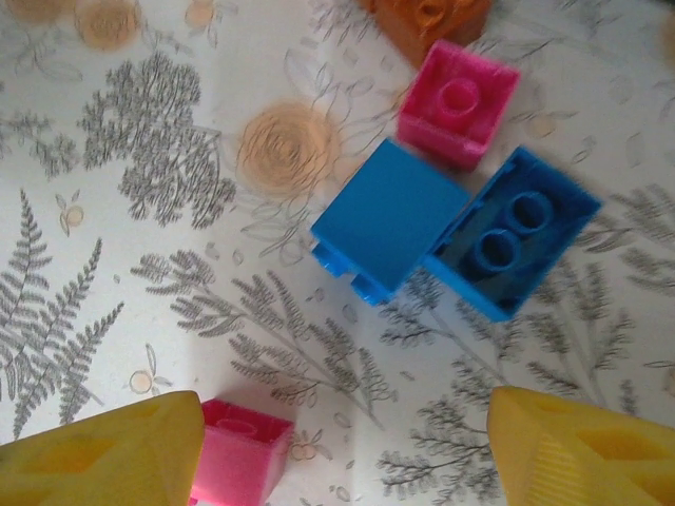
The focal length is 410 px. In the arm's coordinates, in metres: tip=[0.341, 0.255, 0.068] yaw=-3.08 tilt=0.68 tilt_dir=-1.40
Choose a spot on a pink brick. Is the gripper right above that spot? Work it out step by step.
Pink brick: pixel (237, 459)
Spot straight below the gripper: (357, 389)
Error right in the picture ≈ -0.032 m
Error up in the picture ≈ -0.016 m
Picture right, in the arm's axes = (cos(yaw), sin(yaw)) = (cos(-3.08), sin(-3.08)) = (-0.998, -0.062)
Picture up, in the arm's axes = (-sin(yaw), cos(yaw)) = (0.062, -0.998)
Move = error right × picture right + error up × picture up = -0.032 × (-0.998, -0.062) + (-0.016) × (0.062, -0.998) = (0.031, 0.018) m
Goal = tip + move = (0.341, 0.255) + (0.031, 0.018) = (0.372, 0.273) m
Distance to move = √(0.031² + 0.018²) = 0.036 m
Lined up (within 0.02 m)? 0.036 ≥ 0.02, so no
